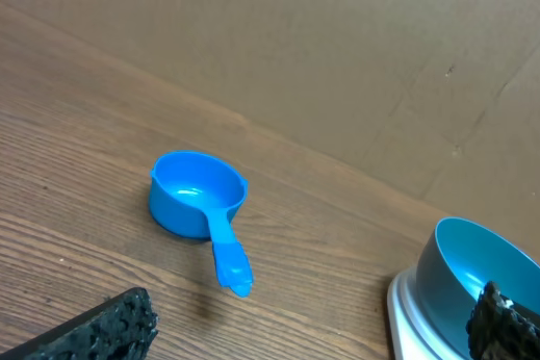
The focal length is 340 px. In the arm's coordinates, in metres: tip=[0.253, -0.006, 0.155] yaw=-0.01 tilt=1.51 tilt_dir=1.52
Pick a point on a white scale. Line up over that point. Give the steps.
White scale: at (426, 355)
Where the gripper would land: below the image
Gap right in the image ≈ 0.184 m
Gap up in the image ≈ 0.123 m
Image right, in the arm's axes = (cos(yaw), sin(yaw)) = (cos(-0.01), sin(-0.01)) = (1.000, -0.010)
Image up, in the arm's axes = (-sin(yaw), cos(yaw)) = (0.010, 1.000)
Move = gap right · image right + gap up · image up = 0.184 · (1.000, -0.010) + 0.123 · (0.010, 1.000) = (0.185, 0.121) m
Goal = tip + move = (0.253, -0.006) + (0.185, 0.121) = (0.438, 0.115) m
Distance to move = √(0.185² + 0.121²) = 0.221 m
Lined up already (within 0.02 m)? 0.221 ≥ 0.02, so no
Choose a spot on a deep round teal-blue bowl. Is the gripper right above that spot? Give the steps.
Deep round teal-blue bowl: at (469, 258)
Where the gripper would land: below the image
Gap right in the image ≈ 0.253 m
Gap up in the image ≈ 0.241 m
Image right, in the arm's axes = (cos(yaw), sin(yaw)) = (cos(-0.01), sin(-0.01)) = (1.000, -0.010)
Image up, in the arm's axes = (-sin(yaw), cos(yaw)) = (0.010, 1.000)
Move = gap right · image right + gap up · image up = 0.253 · (1.000, -0.010) + 0.241 · (0.010, 1.000) = (0.255, 0.238) m
Goal = tip + move = (0.253, -0.006) + (0.255, 0.238) = (0.508, 0.232) m
Distance to move = √(0.255² + 0.238²) = 0.349 m
Lined up (within 0.02 m)? 0.349 ≥ 0.02, so no
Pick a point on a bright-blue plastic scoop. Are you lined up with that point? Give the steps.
Bright-blue plastic scoop: at (199, 186)
Where the gripper would land: below the image
Gap right in the image ≈ -0.065 m
Gap up in the image ≈ 0.247 m
Image right, in the arm's axes = (cos(yaw), sin(yaw)) = (cos(-0.01), sin(-0.01)) = (1.000, -0.010)
Image up, in the arm's axes = (-sin(yaw), cos(yaw)) = (0.010, 1.000)
Move = gap right · image right + gap up · image up = -0.065 · (1.000, -0.010) + 0.247 · (0.010, 1.000) = (-0.063, 0.248) m
Goal = tip + move = (0.253, -0.006) + (-0.063, 0.248) = (0.190, 0.242) m
Distance to move = √((-0.063)² + 0.248²) = 0.256 m
Lined up (within 0.02 m)? 0.256 ≥ 0.02, so no
